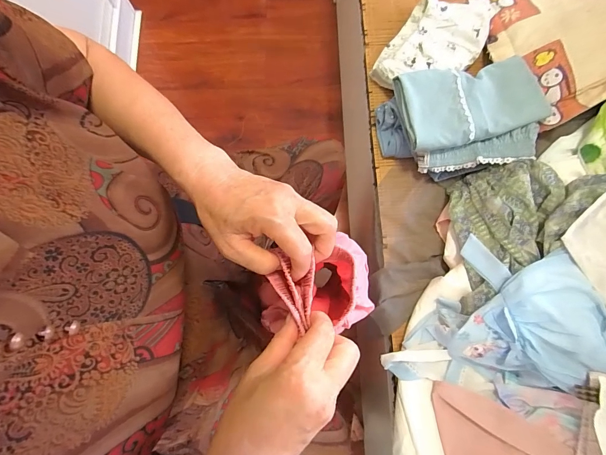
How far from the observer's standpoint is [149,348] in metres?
0.262

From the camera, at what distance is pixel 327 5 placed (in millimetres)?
1261

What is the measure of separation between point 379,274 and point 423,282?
0.087 meters

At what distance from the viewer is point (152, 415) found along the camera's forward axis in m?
0.256

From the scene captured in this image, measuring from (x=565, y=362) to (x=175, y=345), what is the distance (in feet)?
1.868

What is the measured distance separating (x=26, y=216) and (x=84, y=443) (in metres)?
0.151

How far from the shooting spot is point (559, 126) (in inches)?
23.49

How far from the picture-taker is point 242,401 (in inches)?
8.60

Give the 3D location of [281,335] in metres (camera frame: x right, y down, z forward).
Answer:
(-0.018, 0.090, 0.266)

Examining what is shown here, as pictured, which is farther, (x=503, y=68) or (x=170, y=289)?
(x=503, y=68)

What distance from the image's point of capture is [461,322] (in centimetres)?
54.9

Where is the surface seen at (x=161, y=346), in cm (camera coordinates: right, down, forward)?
(-12.0, 10.1, 26.9)

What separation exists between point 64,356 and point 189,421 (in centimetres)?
27.4

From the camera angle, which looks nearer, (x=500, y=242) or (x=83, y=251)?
(x=83, y=251)

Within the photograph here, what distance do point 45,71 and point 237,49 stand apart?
1097mm

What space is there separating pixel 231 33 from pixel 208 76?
0.241 m

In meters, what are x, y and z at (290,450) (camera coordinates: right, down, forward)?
(-0.009, 0.152, 0.217)

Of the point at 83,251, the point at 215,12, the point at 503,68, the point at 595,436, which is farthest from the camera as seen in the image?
the point at 215,12

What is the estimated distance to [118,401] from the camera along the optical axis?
233 mm

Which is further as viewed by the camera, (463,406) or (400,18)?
(400,18)

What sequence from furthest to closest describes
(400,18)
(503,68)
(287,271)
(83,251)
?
(400,18) > (503,68) > (287,271) > (83,251)

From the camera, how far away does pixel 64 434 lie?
20.2cm

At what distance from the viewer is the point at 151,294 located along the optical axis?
0.868 ft
